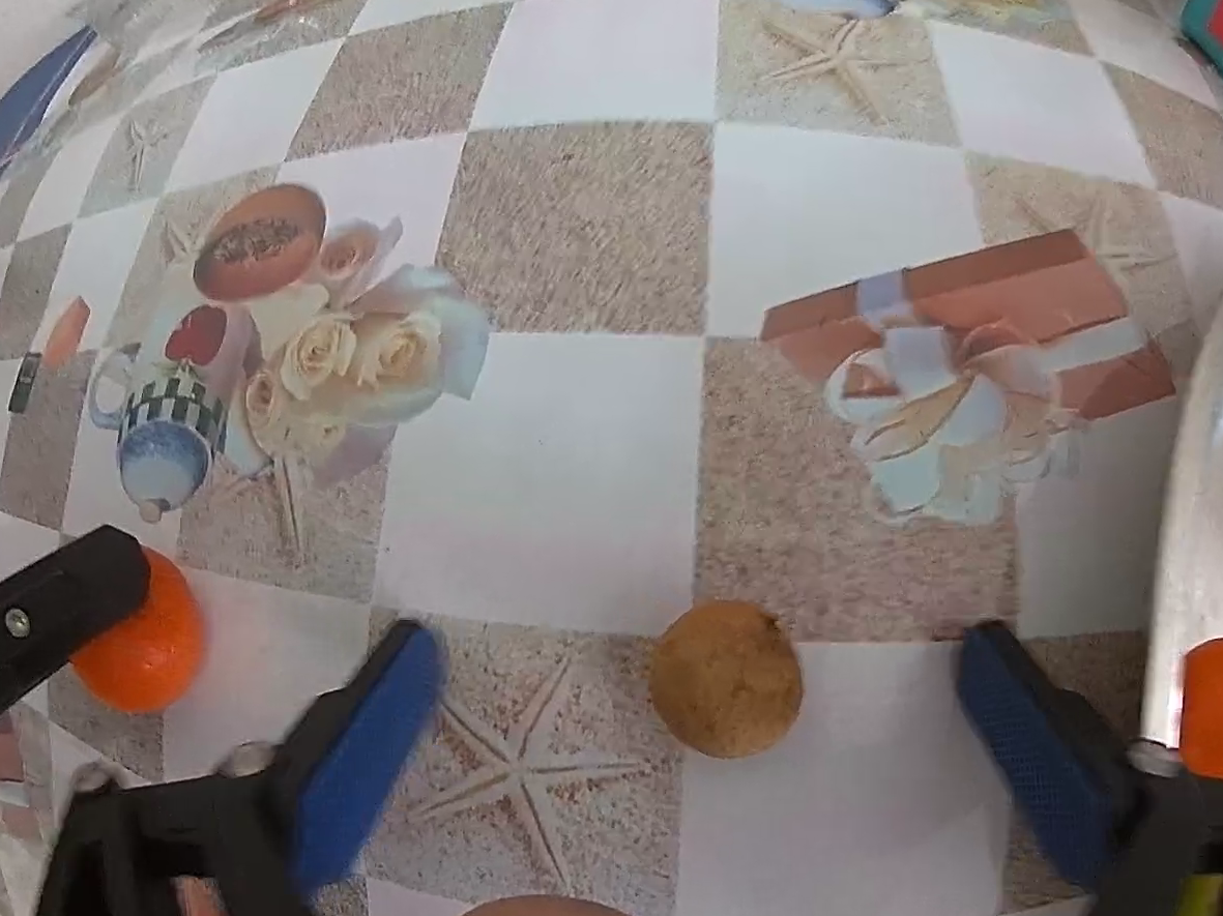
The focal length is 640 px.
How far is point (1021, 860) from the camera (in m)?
0.097
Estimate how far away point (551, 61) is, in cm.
15.5
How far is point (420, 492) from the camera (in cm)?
12.3
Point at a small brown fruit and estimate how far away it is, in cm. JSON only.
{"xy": [724, 667], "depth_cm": 9.2}
